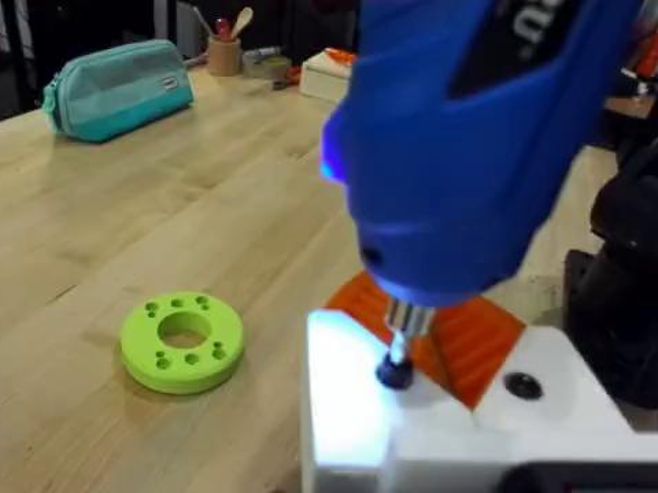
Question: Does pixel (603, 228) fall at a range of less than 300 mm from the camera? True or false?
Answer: false

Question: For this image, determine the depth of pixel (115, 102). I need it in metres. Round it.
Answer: Its depth is about 0.59 m.

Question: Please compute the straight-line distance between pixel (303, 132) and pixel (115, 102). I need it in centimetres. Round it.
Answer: Estimated: 26 cm.

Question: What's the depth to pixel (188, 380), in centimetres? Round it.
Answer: 32 cm, roughly.

